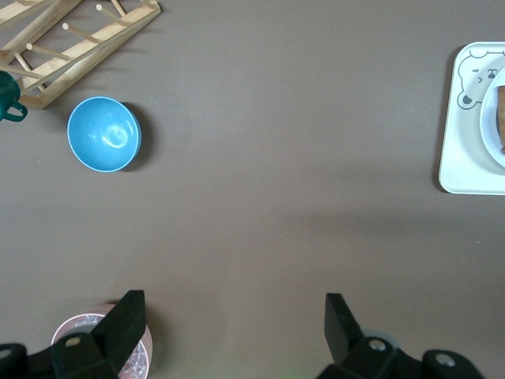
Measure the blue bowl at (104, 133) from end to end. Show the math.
Actual size ≈ 13.1 cm
Endpoints: (76, 106), (130, 161)
Size in pixels = √((130 − 76)² + (161 − 106)²) = 77 px
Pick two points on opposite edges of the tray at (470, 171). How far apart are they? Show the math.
Actual size ≈ 26.8 cm
Endpoints: (471, 43), (471, 193)
Size in pixels = 193 − 43 = 150 px
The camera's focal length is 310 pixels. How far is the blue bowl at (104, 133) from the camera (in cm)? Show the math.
Distance = focal length × actual size ÷ size in pixels = 310 × 13.1 ÷ 77 = 52.7 cm
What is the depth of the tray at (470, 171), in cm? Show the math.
Distance = focal length × actual size ÷ size in pixels = 310 × 26.8 ÷ 150 = 55.4 cm
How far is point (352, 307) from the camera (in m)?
0.628
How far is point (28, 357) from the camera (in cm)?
10.2
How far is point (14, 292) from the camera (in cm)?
66.6
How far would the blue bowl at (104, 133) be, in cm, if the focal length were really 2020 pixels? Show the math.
Distance = focal length × actual size ÷ size in pixels = 2020 × 13.1 ÷ 77 = 343.7 cm
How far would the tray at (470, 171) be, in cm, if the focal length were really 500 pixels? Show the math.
Distance = focal length × actual size ÷ size in pixels = 500 × 26.8 ÷ 150 = 89.3 cm
